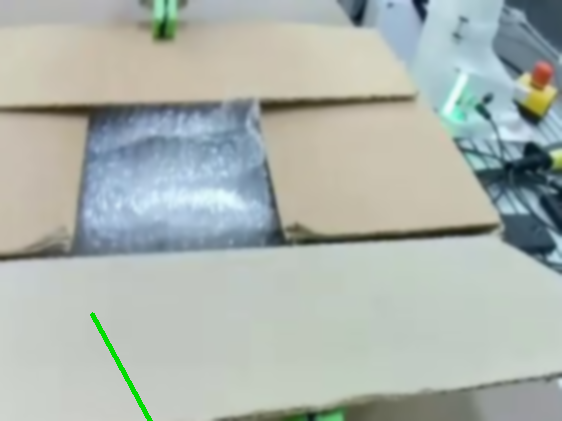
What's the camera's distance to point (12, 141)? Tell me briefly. 0.29m.
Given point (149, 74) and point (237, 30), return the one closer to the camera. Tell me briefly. Should be point (149, 74).
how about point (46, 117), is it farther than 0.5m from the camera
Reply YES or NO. NO.
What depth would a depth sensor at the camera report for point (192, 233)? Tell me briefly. The camera is 0.30m from point (192, 233).
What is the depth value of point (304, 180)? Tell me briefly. Depth: 0.30m.
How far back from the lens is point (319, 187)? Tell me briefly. Estimated at 0.30m.
